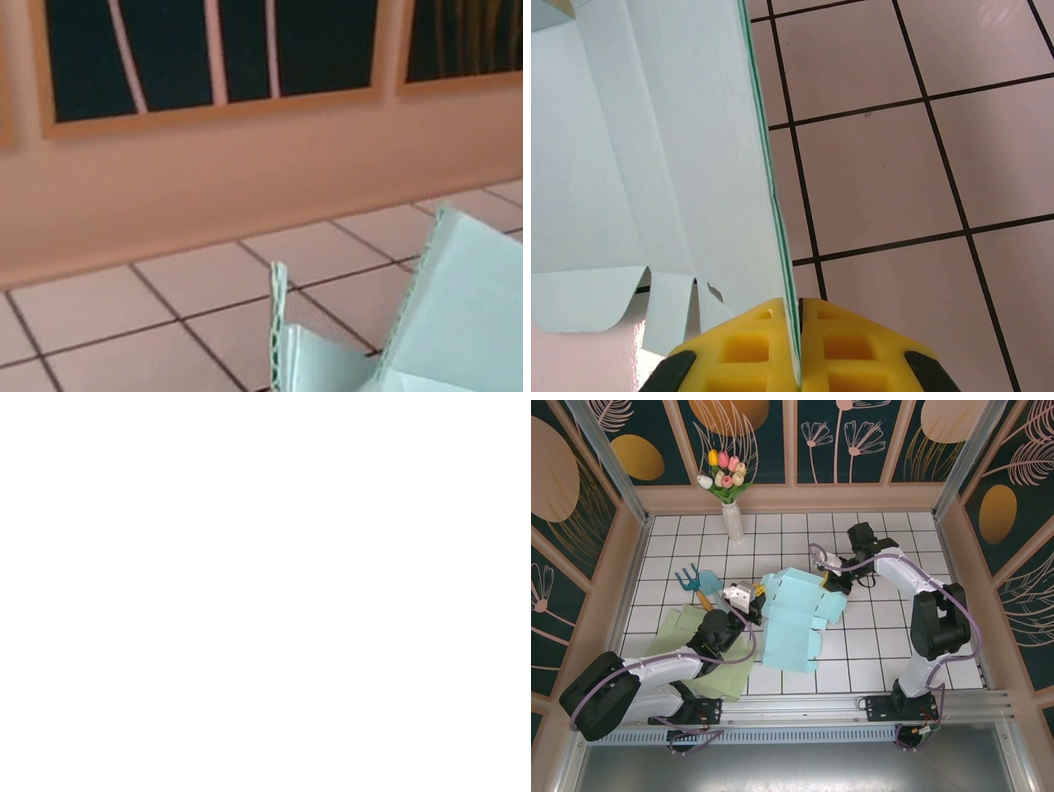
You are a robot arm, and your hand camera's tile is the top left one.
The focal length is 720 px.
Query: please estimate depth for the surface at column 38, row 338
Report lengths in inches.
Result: About 18.9 in
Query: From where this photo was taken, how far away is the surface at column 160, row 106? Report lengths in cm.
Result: About 60.3 cm
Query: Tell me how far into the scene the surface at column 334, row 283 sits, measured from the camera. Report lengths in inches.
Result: About 22.3 in
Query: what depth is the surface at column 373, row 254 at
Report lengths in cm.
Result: About 61.7 cm
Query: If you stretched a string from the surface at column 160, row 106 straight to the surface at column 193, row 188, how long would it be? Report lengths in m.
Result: About 0.080 m
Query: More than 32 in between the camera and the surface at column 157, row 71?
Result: No
